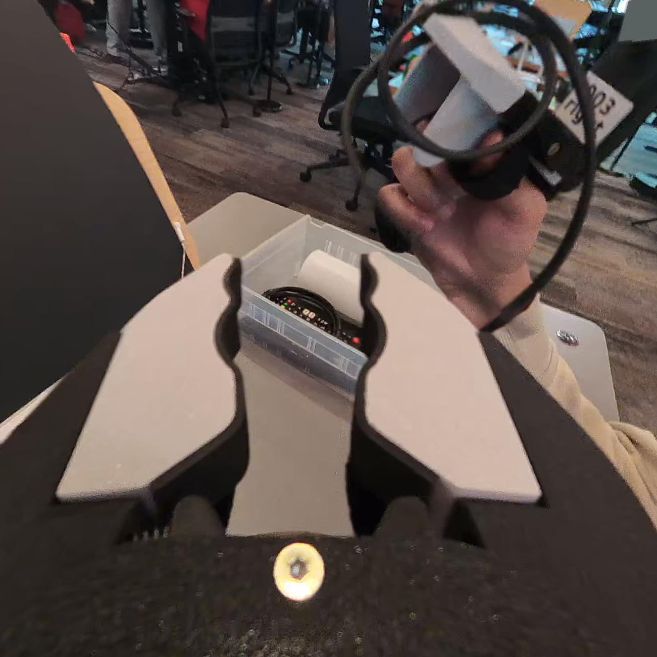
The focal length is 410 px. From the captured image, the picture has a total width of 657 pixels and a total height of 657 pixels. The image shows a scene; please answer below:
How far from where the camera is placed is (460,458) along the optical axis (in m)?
0.070

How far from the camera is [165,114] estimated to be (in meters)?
2.785

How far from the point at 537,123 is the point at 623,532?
7.38 inches

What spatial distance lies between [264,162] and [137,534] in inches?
106.59

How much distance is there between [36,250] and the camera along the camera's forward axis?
30.9 cm

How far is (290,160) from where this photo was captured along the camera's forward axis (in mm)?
2583

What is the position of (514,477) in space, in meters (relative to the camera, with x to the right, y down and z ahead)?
(0.029, 0.022, 0.068)

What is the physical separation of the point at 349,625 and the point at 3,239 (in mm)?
362

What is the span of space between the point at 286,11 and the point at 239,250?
3532mm

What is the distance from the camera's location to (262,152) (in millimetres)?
2607

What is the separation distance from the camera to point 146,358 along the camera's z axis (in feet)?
0.276

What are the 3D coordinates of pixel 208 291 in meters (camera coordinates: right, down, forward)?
(-0.032, -0.010, 0.104)

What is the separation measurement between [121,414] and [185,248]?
0.405 meters

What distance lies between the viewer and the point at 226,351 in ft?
0.305

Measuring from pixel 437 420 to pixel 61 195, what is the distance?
1.229ft

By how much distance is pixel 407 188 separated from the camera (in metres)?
0.258

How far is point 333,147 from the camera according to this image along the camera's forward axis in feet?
9.380

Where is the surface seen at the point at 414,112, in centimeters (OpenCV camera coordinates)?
(5.0, -12.8, 22.9)
